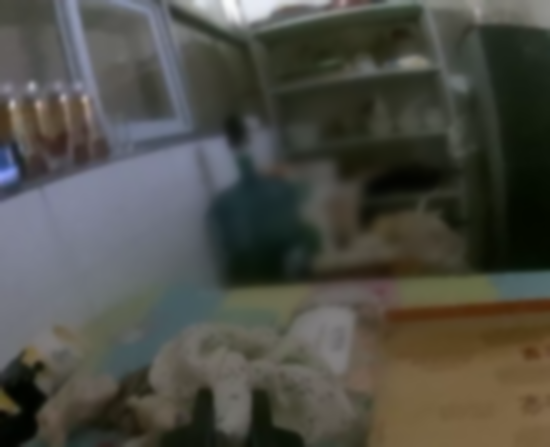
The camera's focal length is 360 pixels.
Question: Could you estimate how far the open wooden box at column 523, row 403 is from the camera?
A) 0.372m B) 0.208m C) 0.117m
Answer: B

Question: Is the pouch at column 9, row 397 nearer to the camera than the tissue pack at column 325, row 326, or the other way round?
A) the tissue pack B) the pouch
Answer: B

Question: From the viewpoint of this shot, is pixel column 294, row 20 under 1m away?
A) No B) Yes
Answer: A

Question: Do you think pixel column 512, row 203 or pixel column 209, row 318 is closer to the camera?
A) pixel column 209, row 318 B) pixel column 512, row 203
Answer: A

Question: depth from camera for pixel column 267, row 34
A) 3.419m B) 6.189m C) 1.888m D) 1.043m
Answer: C

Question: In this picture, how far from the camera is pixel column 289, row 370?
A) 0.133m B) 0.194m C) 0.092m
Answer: A

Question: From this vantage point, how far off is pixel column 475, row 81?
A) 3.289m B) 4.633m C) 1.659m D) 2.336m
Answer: C

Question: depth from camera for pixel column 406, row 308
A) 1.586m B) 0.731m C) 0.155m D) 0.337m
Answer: D

